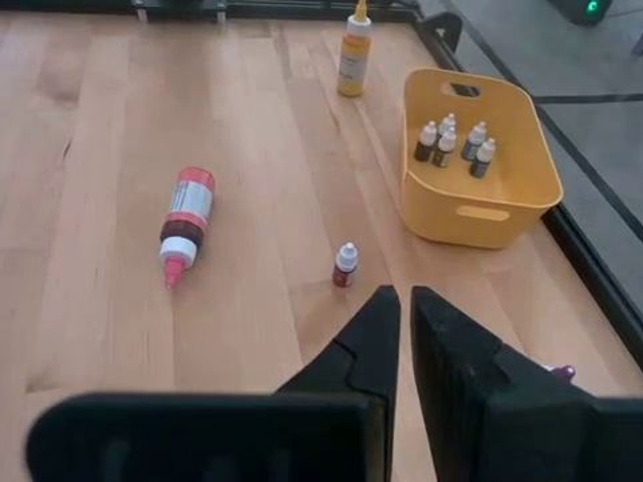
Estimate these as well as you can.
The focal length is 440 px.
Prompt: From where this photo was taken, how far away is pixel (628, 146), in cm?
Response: Pixel (628, 146) has a depth from the camera of 203.1 cm.

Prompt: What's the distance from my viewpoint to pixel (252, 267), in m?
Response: Pixel (252, 267) is at a depth of 0.393 m.

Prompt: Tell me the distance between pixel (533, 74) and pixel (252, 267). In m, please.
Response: Measured point to point, pixel (533, 74) and pixel (252, 267) are 2.620 m apart.

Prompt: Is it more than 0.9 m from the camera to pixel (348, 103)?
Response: No.

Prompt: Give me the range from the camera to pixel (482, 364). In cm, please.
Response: From the viewpoint of this photo, pixel (482, 364) is 6.5 cm away.

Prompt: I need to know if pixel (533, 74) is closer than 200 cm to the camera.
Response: No.

